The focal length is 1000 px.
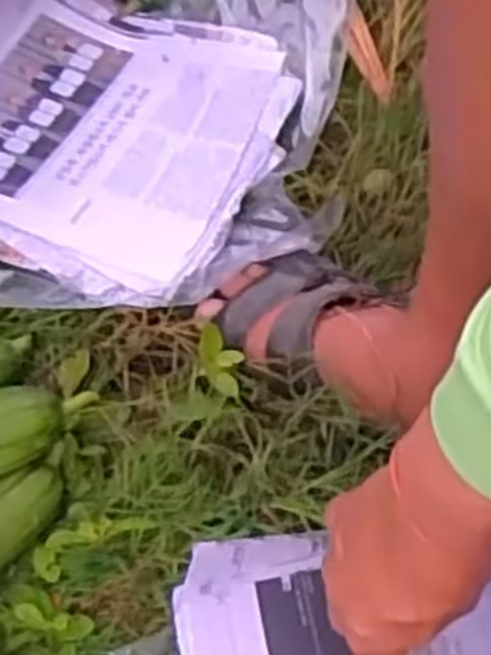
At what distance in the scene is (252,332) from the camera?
2.212 ft

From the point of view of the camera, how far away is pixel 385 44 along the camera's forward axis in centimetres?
78.9

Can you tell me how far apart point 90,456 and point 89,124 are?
27.8 centimetres

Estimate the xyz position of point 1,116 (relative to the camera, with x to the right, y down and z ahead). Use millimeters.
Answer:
(-189, -164, 820)

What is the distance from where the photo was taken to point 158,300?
2.253 ft

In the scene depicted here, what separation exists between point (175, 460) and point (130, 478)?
3.0cm

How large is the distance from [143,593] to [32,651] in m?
0.081

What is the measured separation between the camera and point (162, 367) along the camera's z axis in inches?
27.05

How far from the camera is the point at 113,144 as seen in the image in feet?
2.605

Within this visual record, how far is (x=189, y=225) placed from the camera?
73.2 centimetres

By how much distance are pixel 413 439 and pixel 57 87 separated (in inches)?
20.65

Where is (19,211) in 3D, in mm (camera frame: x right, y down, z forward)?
(-165, -84, 765)

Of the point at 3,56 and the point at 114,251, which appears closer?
the point at 114,251

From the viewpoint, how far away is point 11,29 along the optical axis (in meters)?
0.852

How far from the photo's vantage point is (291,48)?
0.770 meters

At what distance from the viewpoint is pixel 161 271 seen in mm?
714

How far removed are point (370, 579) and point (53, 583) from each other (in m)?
0.242

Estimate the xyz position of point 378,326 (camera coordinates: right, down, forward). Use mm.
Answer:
(87, -1, 642)

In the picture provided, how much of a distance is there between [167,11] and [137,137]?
0.133 meters

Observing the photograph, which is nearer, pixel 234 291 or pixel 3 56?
pixel 234 291
